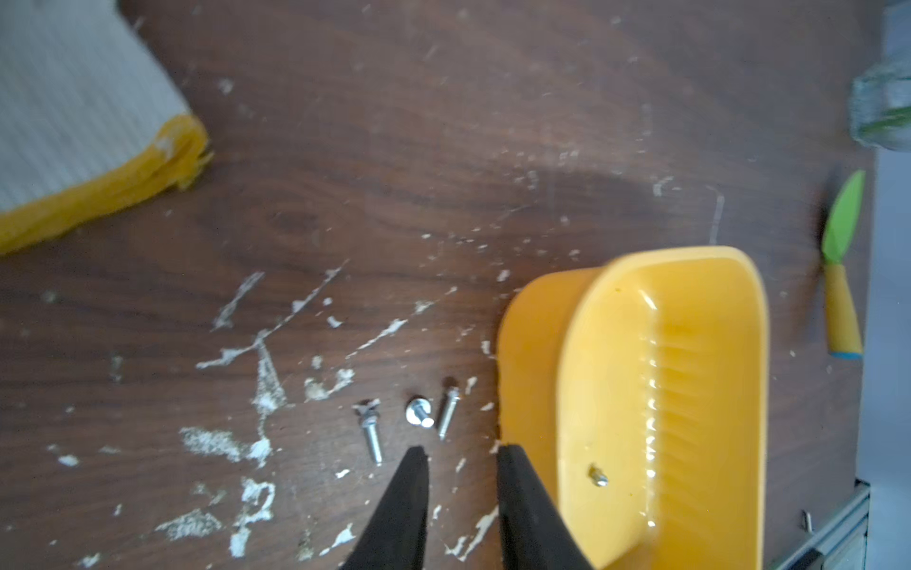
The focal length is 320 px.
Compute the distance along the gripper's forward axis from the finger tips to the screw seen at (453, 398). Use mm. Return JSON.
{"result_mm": 62}

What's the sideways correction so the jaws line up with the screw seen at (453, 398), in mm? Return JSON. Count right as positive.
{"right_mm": -3}

